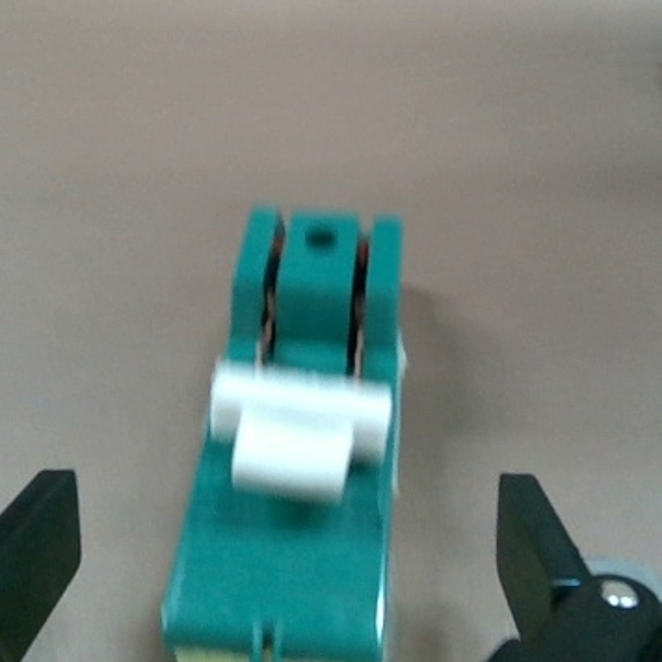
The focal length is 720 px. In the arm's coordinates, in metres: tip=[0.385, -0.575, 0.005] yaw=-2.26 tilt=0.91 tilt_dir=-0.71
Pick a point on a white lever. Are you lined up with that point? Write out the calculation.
White lever: pixel (300, 426)
Spot straight below the gripper: (287, 514)
Gap right in the picture ≈ 0.004 m
Gap up in the picture ≈ 0.006 m
Picture right, in the arm's axes = (cos(yaw), sin(yaw)) = (cos(-2.26), sin(-2.26)) = (-0.636, -0.772)
Picture up, in the arm's axes = (-sin(yaw), cos(yaw)) = (0.772, -0.636)
Move = gap right × picture right + gap up × picture up = 0.004 × (-0.636, -0.772) + 0.006 × (0.772, -0.636) = (0.002, -0.007) m
New position = tip + move = (0.385, -0.575) + (0.002, -0.007) = (0.387, -0.582) m
Length of the move = √(0.002² + (-0.007)²) = 0.007 m
Lined up (within 0.02 m)? 0.007 < 0.02, so yes
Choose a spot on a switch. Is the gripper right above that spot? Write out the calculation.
Switch: pixel (292, 558)
Spot straight below the gripper: (287, 514)
Gap right in the picture ≈ 0.003 m
Gap up in the picture ≈ -0.016 m
Picture right, in the arm's axes = (cos(yaw), sin(yaw)) = (cos(-2.26), sin(-2.26)) = (-0.636, -0.772)
Picture up, in the arm's axes = (-sin(yaw), cos(yaw)) = (0.772, -0.636)
Move = gap right × picture right + gap up × picture up = 0.003 × (-0.636, -0.772) + (-0.016) × (0.772, -0.636) = (-0.014, 0.008) m
New position = tip + move = (0.385, -0.575) + (-0.014, 0.008) = (0.371, -0.567) m
Length of the move = √((-0.014)² + 0.008²) = 0.016 m
Lined up (within 0.02 m)? 0.016 < 0.02, so yes
